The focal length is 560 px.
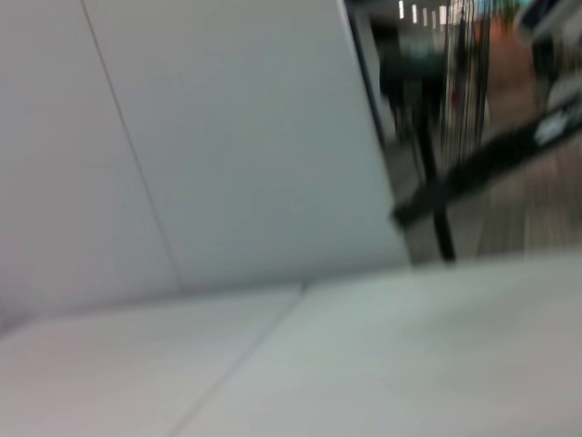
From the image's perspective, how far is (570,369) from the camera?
39.6 cm

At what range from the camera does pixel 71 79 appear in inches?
34.90

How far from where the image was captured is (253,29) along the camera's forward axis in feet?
2.535

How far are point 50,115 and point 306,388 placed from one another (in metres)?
0.673

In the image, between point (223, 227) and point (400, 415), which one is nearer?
point (400, 415)

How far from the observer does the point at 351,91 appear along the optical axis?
75.3 cm

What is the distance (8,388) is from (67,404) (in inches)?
5.90

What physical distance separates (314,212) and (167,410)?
0.381 meters

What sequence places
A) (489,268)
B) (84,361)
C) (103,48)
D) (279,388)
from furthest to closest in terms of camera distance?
(103,48) > (84,361) > (489,268) > (279,388)

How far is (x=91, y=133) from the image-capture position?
0.907 meters

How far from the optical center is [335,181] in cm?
79.2

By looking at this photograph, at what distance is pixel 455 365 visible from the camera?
0.446m

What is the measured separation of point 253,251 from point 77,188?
326 millimetres

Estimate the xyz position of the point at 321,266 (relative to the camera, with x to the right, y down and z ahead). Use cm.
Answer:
(4.5, 7.1, 83.7)

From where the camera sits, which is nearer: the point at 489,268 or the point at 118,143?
the point at 489,268

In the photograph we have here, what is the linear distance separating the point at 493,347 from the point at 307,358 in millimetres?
168

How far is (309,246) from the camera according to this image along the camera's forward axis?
83.7 centimetres

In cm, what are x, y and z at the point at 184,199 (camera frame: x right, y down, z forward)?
(-16.8, -3.0, 88.9)

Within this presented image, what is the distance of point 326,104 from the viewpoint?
2.520 feet

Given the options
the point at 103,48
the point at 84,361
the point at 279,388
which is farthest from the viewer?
the point at 103,48

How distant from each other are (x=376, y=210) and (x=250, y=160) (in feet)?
0.650

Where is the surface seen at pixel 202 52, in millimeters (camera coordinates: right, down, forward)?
(-126, -236, 806)
